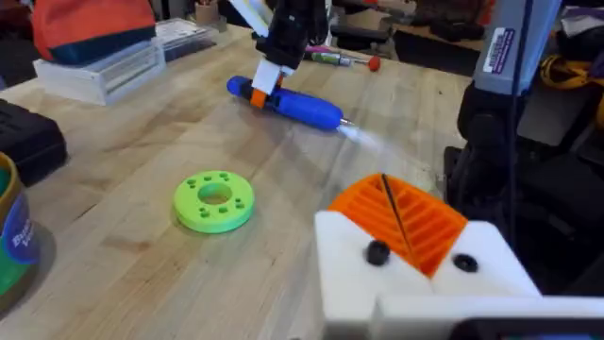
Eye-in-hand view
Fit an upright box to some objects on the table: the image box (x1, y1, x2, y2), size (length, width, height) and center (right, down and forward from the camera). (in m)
- green plastic ring: [174, 171, 255, 233], [0.083, 0.081, 0.021], [-0.098, 0.038, 0.387] m

